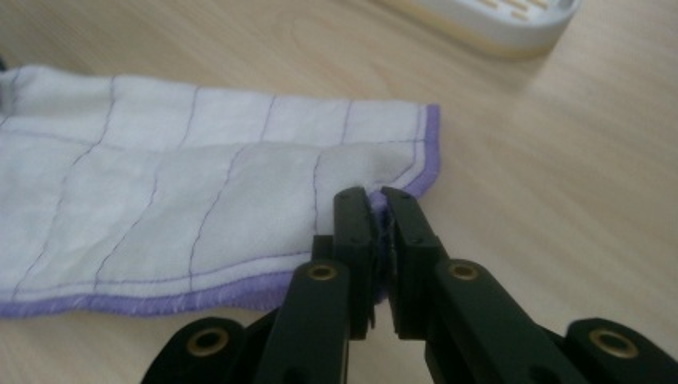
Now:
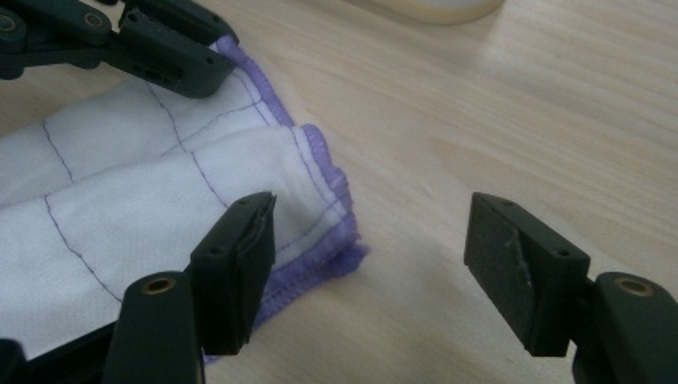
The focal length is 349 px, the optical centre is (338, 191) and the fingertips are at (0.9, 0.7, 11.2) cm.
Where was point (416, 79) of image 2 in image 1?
[478, 94]
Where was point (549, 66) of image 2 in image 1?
[581, 98]
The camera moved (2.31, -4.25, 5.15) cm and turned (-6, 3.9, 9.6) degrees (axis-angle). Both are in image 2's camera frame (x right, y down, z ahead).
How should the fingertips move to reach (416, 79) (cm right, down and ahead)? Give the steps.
In image 1: (478, 94)
Lens distortion: small
With the camera's turn undone = (478, 94) rotated by (6, -3.9, -9.6) degrees = (435, 36)
Shift in y = 36 - 79 = -43 px
Pixels from centre = 36 - 191 = -155 px
Depth = (focal length * move down - pixels from centre * move ahead) / shift = (349 * (-4.25) - (-155) * 5.15) / (-43) = (-1483.25 - (-798.25)) / (-43) = -685 / (-43) = 15.9 cm
Right of the camera = (x - centre x) * depth / focal length = (416 - 338) * 15.9 / 349 = 3.6 cm
Down from the camera = (y - centre y) * depth / focal length = (79 - 191) * 15.9 / 349 = -5.1 cm
Offset = (right, down, depth) - fingertips = (3.6, -5.1, 15.9) - (0.9, 0.7, 11.2) = (2.7, -5.8, 4.7) cm
Between the fingers? no
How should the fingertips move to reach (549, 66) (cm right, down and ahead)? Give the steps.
In image 1: (581, 98)
Lens distortion: small
With the camera's turn undone = (581, 98) rotated by (6, -3.9, -9.6) degrees = (534, 25)
Shift in y = 25 - 66 = -41 px
Pixels from centre = 25 - 191 = -166 px
Depth = (focal length * move down - pixels from centre * move ahead) / shift = (349 * (-4.25) - (-166) * 5.15) / (-41) = (-1483.25 - (-854.9)) / (-41) = -628.35 / (-41) = 15.3 cm
Right of the camera = (x - centre x) * depth / focal length = (549 - 338) * 15.3 / 349 = 9.3 cm
Down from the camera = (y - centre y) * depth / focal length = (66 - 191) * 15.3 / 349 = -5.5 cm
Offset = (right, down, depth) - fingertips = (9.3, -5.5, 15.3) - (0.9, 0.7, 11.2) = (8.4, -6.2, 4.1) cm
Between the fingers? no
